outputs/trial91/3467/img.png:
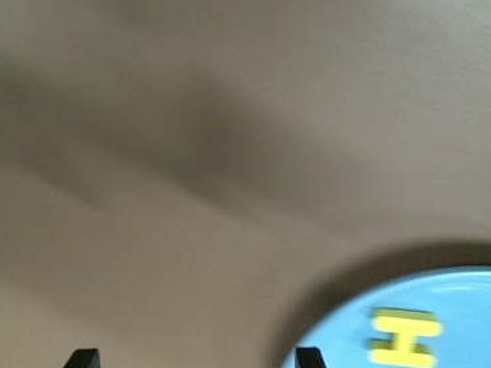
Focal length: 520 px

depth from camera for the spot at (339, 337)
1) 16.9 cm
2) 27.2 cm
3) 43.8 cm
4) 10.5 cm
2)
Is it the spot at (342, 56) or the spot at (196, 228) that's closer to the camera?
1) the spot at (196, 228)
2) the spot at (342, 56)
2)
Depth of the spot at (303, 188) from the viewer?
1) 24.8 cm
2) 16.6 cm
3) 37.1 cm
1)
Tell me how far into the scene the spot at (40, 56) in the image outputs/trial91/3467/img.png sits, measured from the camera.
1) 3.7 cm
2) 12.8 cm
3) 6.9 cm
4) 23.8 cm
4)
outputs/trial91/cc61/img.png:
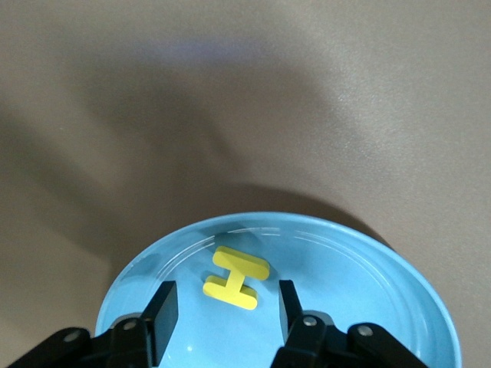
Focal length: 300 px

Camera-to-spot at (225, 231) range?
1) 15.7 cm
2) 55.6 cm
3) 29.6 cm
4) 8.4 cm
1)
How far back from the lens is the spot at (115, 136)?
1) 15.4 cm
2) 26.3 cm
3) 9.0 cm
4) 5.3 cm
1)
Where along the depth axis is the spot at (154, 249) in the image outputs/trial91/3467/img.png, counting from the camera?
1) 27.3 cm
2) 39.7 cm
1)
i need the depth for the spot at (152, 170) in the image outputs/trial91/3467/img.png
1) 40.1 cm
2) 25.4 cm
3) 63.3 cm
2)
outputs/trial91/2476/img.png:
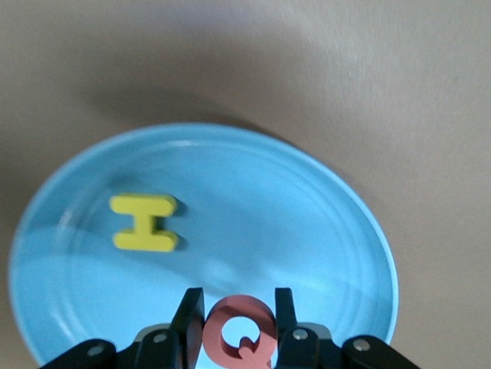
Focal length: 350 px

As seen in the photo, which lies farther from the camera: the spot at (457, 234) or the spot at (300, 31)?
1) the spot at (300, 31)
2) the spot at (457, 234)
2)
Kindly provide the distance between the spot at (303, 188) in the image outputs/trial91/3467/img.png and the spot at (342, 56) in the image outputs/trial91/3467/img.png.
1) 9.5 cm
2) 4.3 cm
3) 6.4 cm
3)
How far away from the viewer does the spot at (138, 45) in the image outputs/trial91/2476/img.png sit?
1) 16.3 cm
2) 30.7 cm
1)
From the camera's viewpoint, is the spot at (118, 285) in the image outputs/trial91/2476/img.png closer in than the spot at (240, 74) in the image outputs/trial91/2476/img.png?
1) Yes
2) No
2)
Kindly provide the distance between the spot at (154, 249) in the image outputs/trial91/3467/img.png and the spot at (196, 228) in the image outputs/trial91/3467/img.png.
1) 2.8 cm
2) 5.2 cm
1)
